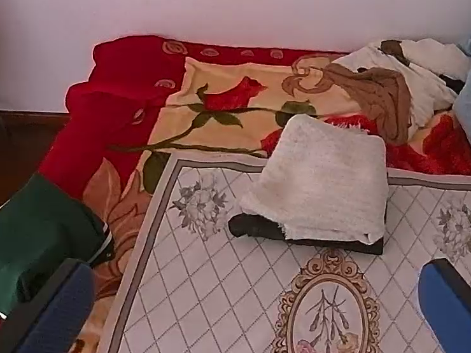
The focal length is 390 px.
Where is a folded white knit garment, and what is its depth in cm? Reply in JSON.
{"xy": [326, 186], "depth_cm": 74.9}
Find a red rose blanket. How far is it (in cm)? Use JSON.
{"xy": [126, 109], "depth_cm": 110.6}
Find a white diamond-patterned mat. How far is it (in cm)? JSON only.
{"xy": [253, 351], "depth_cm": 64.5}
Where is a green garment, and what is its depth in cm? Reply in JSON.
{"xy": [37, 243], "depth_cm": 68.0}
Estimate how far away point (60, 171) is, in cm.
92.9
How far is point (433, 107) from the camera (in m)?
1.067
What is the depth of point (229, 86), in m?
1.193
